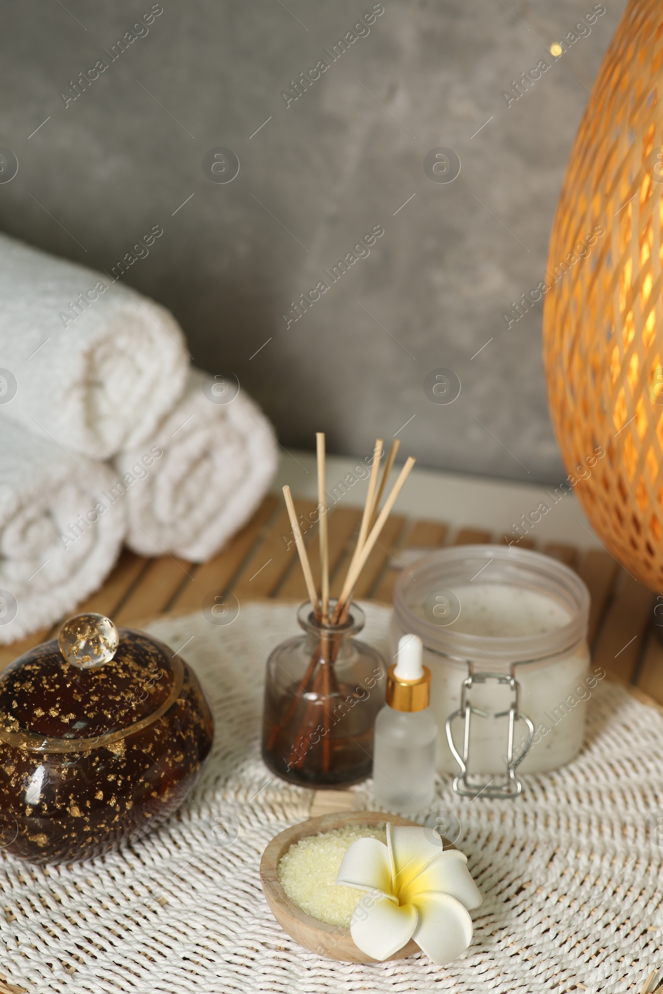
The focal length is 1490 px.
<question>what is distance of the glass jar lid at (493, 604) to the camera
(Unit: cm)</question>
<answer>82 centimeters.</answer>
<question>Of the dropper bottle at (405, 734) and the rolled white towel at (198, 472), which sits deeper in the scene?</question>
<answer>The rolled white towel.</answer>
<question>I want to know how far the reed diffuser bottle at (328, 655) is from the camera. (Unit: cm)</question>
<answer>77 centimeters.</answer>
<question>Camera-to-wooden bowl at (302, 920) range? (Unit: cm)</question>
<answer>67 centimeters.</answer>
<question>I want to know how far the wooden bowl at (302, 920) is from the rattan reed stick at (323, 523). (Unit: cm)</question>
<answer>20 centimeters.</answer>
